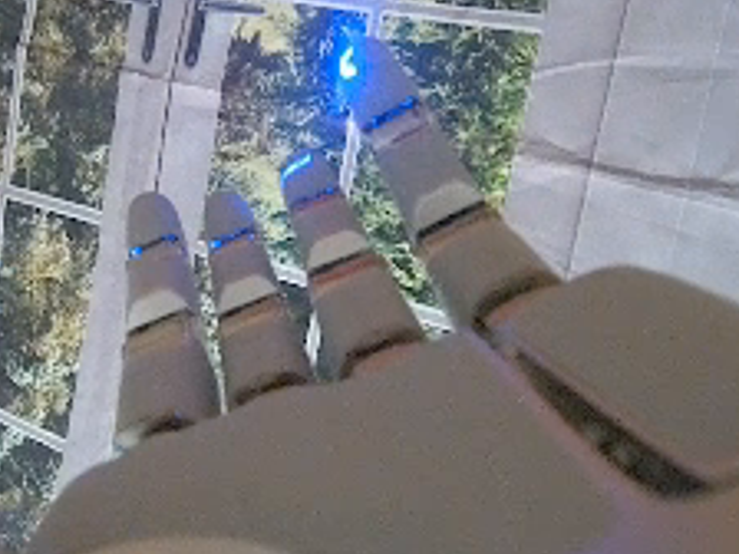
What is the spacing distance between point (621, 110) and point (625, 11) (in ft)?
0.193

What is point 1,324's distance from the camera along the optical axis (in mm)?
655

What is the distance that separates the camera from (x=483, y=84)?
0.525 metres

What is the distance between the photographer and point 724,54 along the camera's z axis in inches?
19.29

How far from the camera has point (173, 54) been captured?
1.912 ft

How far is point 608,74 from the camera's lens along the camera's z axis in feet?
1.657

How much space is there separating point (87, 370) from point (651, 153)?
0.469 m

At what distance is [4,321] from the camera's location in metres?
0.653

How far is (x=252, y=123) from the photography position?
0.570m

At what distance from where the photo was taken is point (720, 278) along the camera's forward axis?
49.5 centimetres

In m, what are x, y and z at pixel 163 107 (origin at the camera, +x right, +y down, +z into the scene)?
(-0.174, -0.131, 0.589)

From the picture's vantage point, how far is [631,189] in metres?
0.505

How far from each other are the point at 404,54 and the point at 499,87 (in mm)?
71

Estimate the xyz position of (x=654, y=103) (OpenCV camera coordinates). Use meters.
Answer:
(0.174, -0.103, 0.500)

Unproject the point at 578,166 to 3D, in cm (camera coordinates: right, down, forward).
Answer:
(13.1, -6.8, 51.2)
